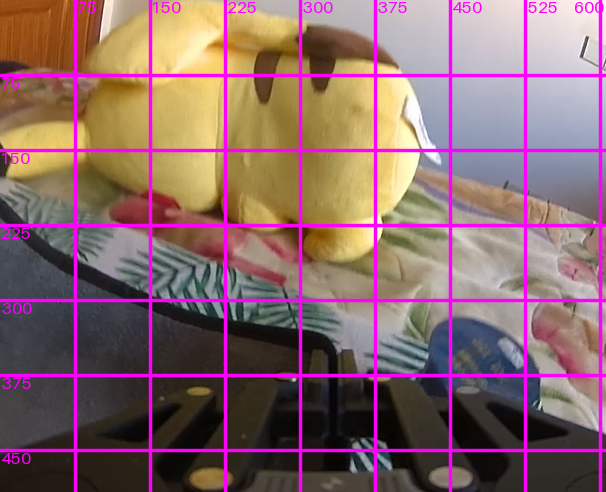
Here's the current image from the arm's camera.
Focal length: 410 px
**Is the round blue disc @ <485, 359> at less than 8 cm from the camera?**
No.

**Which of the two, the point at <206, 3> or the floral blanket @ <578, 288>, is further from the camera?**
The floral blanket @ <578, 288>.

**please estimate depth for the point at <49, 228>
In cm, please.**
~29.8 cm.

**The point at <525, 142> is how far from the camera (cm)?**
~113.9 cm.

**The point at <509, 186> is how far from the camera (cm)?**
~121.8 cm.

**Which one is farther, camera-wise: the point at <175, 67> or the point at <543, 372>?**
The point at <175, 67>.

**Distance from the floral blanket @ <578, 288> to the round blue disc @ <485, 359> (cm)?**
~34.9 cm.

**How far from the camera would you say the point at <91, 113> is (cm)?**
~37.4 cm.

